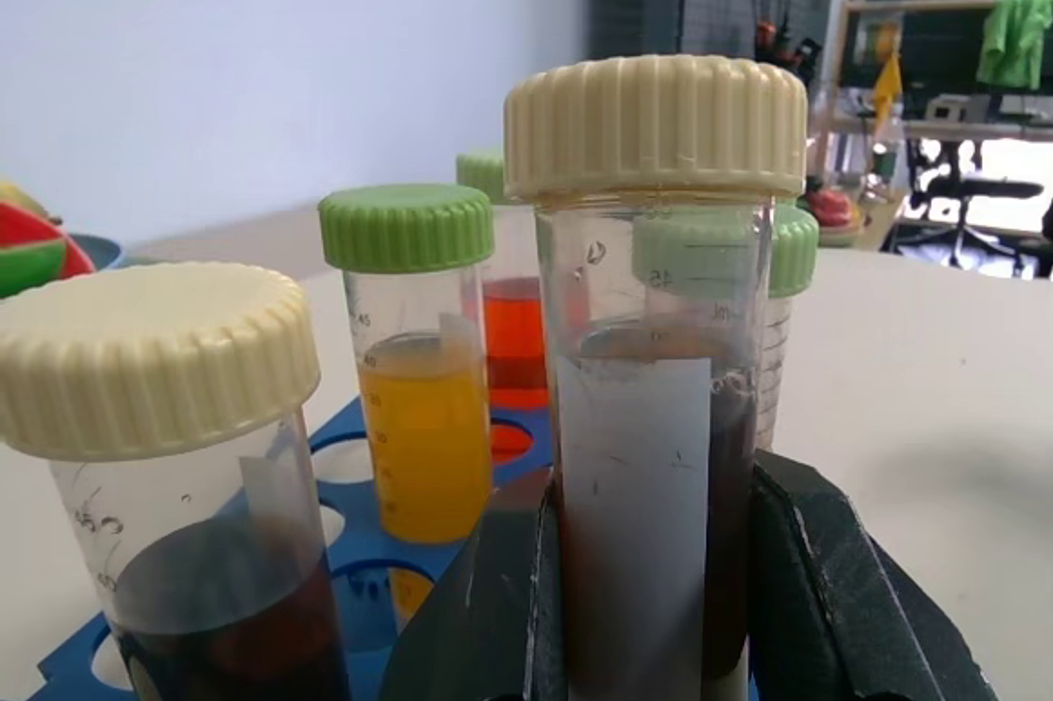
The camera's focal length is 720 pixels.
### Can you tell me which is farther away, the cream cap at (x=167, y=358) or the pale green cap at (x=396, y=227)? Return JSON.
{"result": "pale green cap"}

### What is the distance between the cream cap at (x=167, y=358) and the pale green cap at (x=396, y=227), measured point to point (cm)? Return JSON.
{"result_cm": 7}

